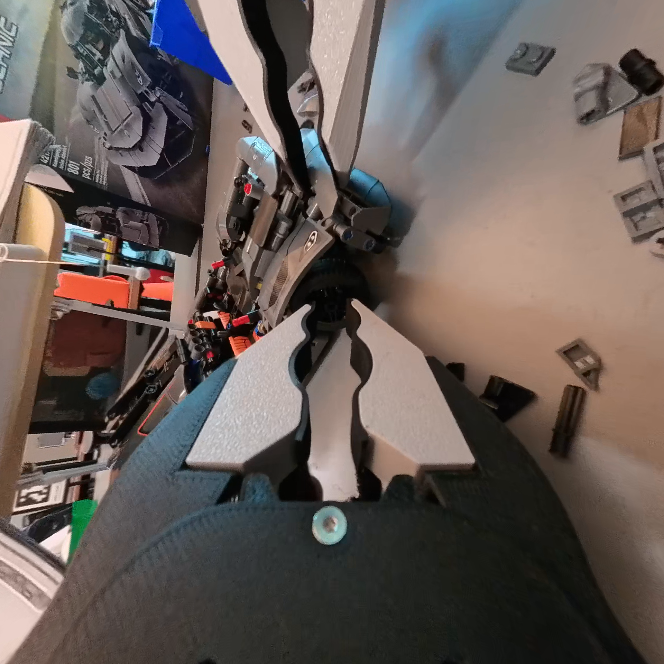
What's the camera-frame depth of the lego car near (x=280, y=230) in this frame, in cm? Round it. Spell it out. Fourteen centimetres
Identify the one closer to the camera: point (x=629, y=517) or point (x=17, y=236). Point (x=629, y=517)
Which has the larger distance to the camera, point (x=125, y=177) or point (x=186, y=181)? Point (x=186, y=181)
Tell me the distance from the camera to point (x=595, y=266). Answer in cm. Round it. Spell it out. Nine centimetres
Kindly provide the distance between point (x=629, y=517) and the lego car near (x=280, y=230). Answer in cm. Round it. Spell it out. Seventeen centimetres
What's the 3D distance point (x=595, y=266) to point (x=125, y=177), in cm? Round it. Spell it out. Fifty-two centimetres
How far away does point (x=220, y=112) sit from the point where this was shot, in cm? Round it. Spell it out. Forty-six centimetres
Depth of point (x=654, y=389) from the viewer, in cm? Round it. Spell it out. Eight centimetres
